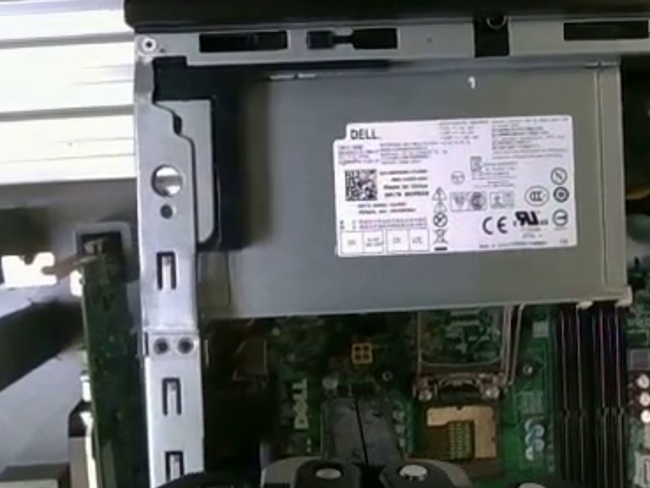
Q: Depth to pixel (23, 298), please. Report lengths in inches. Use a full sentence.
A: From where the picture was taken, pixel (23, 298) is about 14.5 inches away.
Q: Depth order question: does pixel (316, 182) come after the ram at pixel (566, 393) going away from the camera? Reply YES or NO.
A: NO
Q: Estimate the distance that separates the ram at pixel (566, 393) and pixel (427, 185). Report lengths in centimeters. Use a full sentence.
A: In the real scene, the ram at pixel (566, 393) and pixel (427, 185) are separated by 20.0 centimeters, point to point.
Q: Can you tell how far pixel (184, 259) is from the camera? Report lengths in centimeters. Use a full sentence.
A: Seen from the camera, pixel (184, 259) lies at a depth of 20.8 centimeters.
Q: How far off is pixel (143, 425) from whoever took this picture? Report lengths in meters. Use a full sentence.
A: Looking through the camera, pixel (143, 425) is about 0.362 meters away.
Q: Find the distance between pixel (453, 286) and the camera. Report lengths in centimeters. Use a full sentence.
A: Pixel (453, 286) lies at roughly 22.7 centimeters from the camera.
